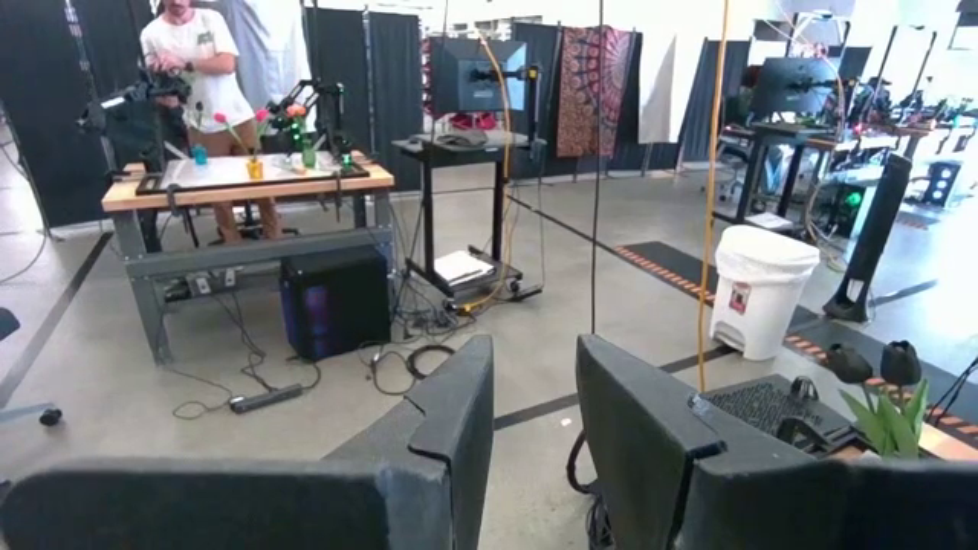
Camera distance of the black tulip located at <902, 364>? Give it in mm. 513 mm
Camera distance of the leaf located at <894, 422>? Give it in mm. 518 mm
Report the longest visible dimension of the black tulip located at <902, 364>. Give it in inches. 1.8 in
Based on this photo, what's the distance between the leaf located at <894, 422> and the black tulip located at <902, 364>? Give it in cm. 6.3 cm
